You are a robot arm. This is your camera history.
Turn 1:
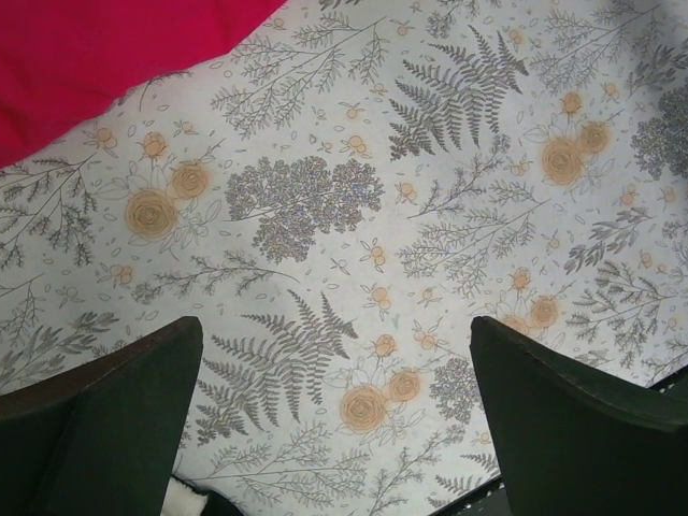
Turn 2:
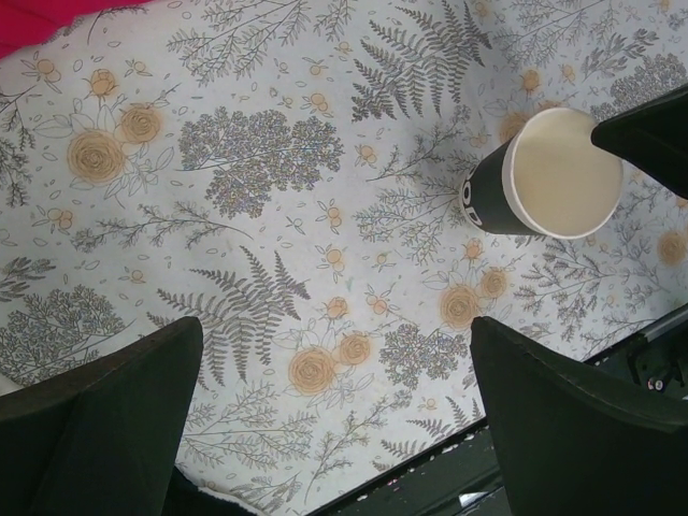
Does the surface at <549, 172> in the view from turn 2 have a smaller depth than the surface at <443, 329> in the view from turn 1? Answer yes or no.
yes
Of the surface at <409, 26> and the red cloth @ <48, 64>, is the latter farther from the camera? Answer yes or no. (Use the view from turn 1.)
no
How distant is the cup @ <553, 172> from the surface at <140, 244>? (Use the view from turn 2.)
around 31.5 cm
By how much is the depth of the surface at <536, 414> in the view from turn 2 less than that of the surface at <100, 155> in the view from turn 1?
26.5 cm
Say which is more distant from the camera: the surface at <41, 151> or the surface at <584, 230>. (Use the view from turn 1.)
the surface at <584, 230>
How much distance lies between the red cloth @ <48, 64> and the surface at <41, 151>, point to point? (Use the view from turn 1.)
around 7.0 cm
